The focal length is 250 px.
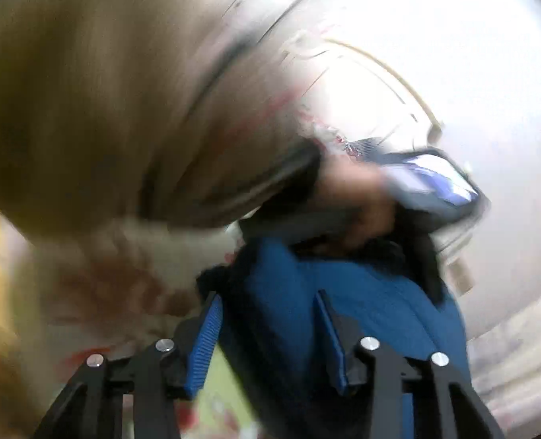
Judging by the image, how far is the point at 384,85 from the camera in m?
1.133

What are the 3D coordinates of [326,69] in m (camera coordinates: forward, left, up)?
(1.368, -0.367, 0.995)

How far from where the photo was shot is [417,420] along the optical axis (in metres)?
0.046

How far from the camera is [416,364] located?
64 mm

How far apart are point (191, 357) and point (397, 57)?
5.459 ft

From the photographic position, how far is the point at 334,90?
1.350 meters

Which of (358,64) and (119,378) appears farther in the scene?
(358,64)

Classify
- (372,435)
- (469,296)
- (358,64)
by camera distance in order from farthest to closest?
(358,64) → (469,296) → (372,435)

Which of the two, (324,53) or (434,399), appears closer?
(434,399)

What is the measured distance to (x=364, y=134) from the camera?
4.080 ft

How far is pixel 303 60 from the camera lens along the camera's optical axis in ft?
4.858

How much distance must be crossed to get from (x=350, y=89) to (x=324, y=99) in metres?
0.188

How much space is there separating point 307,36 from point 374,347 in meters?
2.004

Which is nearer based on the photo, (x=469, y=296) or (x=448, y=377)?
(x=448, y=377)

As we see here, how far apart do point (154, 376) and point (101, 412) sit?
2.2 cm

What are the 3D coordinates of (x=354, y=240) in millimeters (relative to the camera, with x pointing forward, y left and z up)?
(149, -53, -13)

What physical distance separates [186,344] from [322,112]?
155.8 cm

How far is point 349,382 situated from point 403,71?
157.4 centimetres

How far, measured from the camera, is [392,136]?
1.138 meters

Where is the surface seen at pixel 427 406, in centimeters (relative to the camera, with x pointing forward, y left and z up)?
(4.7, -4.9, -5.6)

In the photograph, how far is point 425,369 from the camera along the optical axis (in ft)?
0.195

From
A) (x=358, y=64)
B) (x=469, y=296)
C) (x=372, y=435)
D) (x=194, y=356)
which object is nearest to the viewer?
(x=372, y=435)

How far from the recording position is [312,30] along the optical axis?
142.7 cm
